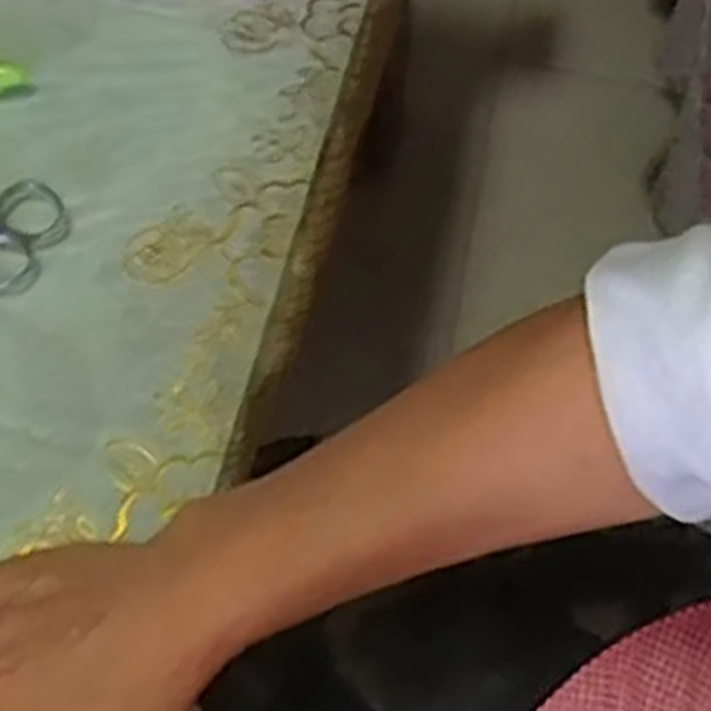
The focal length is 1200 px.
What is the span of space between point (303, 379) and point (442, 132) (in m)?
0.275

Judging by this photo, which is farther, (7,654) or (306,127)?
(306,127)

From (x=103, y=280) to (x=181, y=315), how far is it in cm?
3.8

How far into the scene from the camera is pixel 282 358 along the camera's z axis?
0.489 m

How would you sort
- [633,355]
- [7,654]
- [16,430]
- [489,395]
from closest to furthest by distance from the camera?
[633,355], [489,395], [7,654], [16,430]

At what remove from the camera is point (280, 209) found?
51.7 centimetres

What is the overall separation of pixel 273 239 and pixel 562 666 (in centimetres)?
20.5

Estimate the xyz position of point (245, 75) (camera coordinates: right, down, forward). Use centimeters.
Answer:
(-5.1, -13.0, 55.2)

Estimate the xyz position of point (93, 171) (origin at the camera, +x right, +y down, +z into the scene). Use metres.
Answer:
(-0.115, -0.082, 0.530)

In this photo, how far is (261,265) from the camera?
1.639 ft

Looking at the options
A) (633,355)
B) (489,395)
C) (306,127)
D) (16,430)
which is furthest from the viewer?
(306,127)

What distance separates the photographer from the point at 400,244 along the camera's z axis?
1.178 metres

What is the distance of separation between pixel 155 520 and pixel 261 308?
0.092m

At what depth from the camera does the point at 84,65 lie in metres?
0.563

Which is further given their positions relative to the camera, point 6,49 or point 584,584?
point 6,49

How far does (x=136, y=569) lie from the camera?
1.294 feet

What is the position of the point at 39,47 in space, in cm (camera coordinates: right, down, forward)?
(-15.1, -14.7, 56.8)

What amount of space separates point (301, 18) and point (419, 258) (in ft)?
2.067

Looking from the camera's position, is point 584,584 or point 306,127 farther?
point 306,127

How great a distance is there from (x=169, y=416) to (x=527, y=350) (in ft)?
0.582

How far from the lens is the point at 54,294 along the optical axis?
493 mm

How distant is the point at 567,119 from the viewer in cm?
120.1

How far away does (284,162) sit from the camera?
1.735 ft
